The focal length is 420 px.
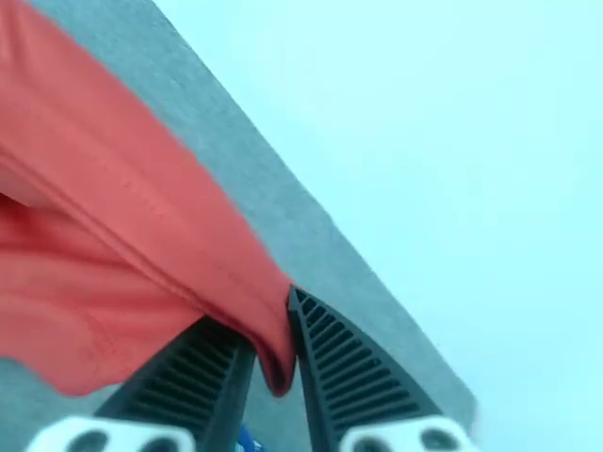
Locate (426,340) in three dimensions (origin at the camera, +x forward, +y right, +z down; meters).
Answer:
(0.617, 0.164, 0.165)

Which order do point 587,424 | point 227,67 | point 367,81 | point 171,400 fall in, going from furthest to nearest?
point 587,424, point 227,67, point 367,81, point 171,400

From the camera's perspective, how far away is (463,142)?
41.5 cm

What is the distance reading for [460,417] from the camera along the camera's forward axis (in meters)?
0.614

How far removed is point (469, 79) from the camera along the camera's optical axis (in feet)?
1.231

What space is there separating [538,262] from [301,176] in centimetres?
28.9

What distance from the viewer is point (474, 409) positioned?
64.5 centimetres

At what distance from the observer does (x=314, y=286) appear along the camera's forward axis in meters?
0.504

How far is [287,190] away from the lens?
524 millimetres

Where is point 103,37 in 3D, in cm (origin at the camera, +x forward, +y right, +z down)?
(42.1, -20.8, -18.7)

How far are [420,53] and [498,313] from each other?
0.341 meters

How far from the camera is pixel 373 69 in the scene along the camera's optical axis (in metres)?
0.409

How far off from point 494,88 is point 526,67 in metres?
0.029

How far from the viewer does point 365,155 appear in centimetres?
47.8

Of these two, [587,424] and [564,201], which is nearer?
[564,201]

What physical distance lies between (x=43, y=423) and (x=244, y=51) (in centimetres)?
38.6

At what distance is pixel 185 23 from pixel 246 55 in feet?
0.262

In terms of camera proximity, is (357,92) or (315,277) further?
(315,277)

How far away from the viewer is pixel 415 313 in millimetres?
613

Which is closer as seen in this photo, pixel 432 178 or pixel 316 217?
pixel 432 178

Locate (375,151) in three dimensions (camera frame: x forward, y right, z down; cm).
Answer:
(46.8, 6.9, -8.3)

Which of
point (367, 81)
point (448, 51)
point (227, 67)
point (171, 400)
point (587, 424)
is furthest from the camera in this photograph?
point (587, 424)

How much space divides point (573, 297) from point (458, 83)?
0.278m
